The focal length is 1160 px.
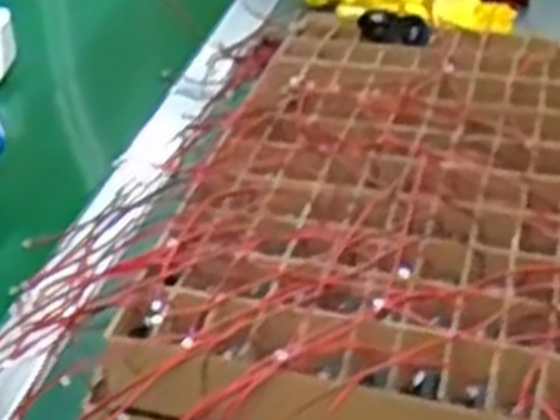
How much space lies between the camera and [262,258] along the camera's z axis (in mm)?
631

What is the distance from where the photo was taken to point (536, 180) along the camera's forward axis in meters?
0.709

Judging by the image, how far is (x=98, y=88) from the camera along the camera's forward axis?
1906 millimetres

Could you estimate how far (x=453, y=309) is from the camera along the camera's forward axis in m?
0.602

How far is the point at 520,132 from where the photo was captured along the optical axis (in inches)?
29.24

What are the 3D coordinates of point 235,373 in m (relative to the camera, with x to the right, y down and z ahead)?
(-0.021, 0.079, 0.556)

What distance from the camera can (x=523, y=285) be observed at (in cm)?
61.0

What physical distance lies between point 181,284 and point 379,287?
104mm

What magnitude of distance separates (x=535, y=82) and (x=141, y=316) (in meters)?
0.366

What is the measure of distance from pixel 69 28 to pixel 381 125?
3.900 ft

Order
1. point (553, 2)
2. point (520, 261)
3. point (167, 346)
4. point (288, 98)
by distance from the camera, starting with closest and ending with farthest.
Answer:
point (167, 346)
point (520, 261)
point (288, 98)
point (553, 2)

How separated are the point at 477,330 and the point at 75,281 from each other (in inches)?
9.05

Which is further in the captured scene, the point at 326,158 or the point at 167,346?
the point at 326,158

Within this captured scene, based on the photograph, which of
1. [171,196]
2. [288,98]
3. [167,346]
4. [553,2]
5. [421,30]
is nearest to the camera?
[167,346]

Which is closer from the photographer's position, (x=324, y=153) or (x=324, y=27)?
(x=324, y=153)

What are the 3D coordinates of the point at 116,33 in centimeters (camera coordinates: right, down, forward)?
(-26.3, -28.4, 188.0)

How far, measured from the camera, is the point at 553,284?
603mm

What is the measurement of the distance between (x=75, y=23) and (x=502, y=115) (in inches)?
47.70

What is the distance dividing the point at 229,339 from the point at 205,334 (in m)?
0.016

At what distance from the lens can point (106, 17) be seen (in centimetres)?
187.0

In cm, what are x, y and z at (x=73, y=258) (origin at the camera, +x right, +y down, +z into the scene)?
(-12.7, 3.0, 71.2)

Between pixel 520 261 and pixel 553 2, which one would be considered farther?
pixel 553 2

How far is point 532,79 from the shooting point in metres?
0.825
